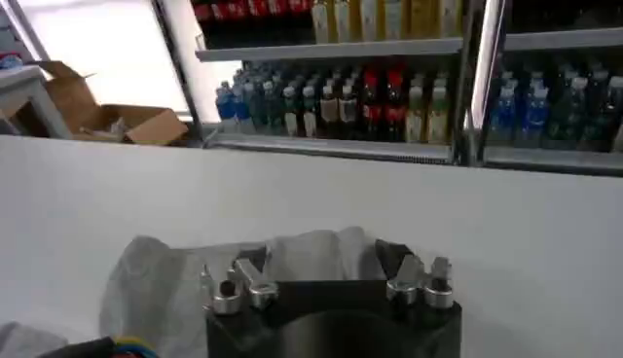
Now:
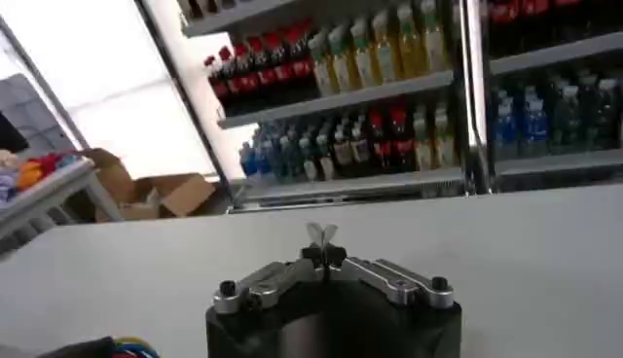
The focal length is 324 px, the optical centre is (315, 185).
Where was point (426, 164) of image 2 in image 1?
[414, 137]
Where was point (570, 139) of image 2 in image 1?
[566, 135]
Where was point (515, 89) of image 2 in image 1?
[521, 71]
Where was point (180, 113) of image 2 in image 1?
[157, 38]
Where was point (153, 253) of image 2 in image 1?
[80, 184]
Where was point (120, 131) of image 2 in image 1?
[86, 47]
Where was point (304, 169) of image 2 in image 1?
[284, 121]
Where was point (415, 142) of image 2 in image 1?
[407, 111]
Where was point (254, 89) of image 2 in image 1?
[242, 20]
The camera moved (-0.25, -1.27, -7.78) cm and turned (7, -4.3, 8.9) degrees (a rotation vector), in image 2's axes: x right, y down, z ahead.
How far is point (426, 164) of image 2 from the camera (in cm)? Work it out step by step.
In image 1: (414, 137)
Lens distortion: small
Corrected for the turn = (414, 137) rotated by (-7, 4.3, -8.9) degrees = (434, 159)
Shift in x = 434 - 426 = 8 px, too small to triangulate
Depth ≈ 113.3 cm
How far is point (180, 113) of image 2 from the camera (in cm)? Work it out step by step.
In image 1: (157, 38)
Lens distortion: small
Corrected for the turn = (157, 38) rotated by (-7, 4.3, -8.9) degrees = (176, 109)
Shift in x = 176 - 180 = -4 px, too small to triangulate
Depth ≈ 218.8 cm
